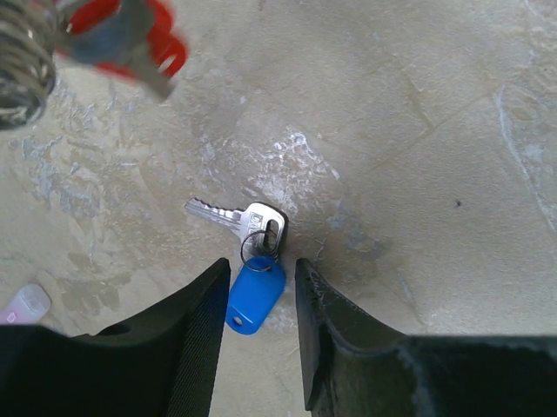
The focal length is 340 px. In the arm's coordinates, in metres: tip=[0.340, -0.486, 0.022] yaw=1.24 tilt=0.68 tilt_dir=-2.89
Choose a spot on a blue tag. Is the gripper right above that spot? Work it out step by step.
Blue tag: at (256, 291)
Going straight down, the gripper lands at: (265, 267)
Offset right in the picture ≈ -0.003 m
Offset up in the picture ≈ -0.010 m
Picture right, in the arm's axes = (cos(yaw), sin(yaw)) = (cos(1.24), sin(1.24)) = (0.325, 0.946)
Picture up, in the arm's axes = (-sin(yaw), cos(yaw)) = (-0.946, 0.325)
Move = offset right * picture right + offset up * picture up = -0.003 * (0.325, 0.946) + (-0.010) * (-0.946, 0.325) = (0.008, -0.006) m
New position = tip + move = (0.340, -0.486) + (0.008, -0.006) = (0.348, -0.492) m
Length of the move = sqrt(0.008^2 + (-0.006)^2) = 0.010 m
Lined up (within 0.02 m)? 0.010 < 0.02, so yes
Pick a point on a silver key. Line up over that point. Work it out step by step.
Silver key: at (252, 221)
Going straight down, the gripper lands at: (265, 267)
Offset right in the picture ≈ -0.010 m
Offset up in the picture ≈ 0.019 m
Picture right, in the arm's axes = (cos(yaw), sin(yaw)) = (cos(1.24), sin(1.24)) = (0.325, 0.946)
Picture up, in the arm's axes = (-sin(yaw), cos(yaw)) = (-0.946, 0.325)
Move = offset right * picture right + offset up * picture up = -0.010 * (0.325, 0.946) + 0.019 * (-0.946, 0.325) = (-0.021, -0.003) m
New position = tip + move = (0.340, -0.486) + (-0.021, -0.003) = (0.319, -0.489) m
Length of the move = sqrt((-0.021)^2 + (-0.003)^2) = 0.021 m
Lined up before the move (within 0.02 m)? 0.021 >= 0.02, so no
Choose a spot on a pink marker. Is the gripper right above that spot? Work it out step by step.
Pink marker: at (30, 304)
Going straight down, the gripper lands at: (265, 267)
Offset right in the picture ≈ -0.177 m
Offset up in the picture ≈ -0.061 m
Picture right, in the arm's axes = (cos(yaw), sin(yaw)) = (cos(1.24), sin(1.24)) = (0.325, 0.946)
Picture up, in the arm's axes = (-sin(yaw), cos(yaw)) = (-0.946, 0.325)
Move = offset right * picture right + offset up * picture up = -0.177 * (0.325, 0.946) + (-0.061) * (-0.946, 0.325) = (0.000, -0.187) m
New position = tip + move = (0.340, -0.486) + (0.000, -0.187) = (0.340, -0.673) m
Length of the move = sqrt(0.000^2 + (-0.187)^2) = 0.187 m
Lined up (within 0.02 m)? 0.187 >= 0.02, so no
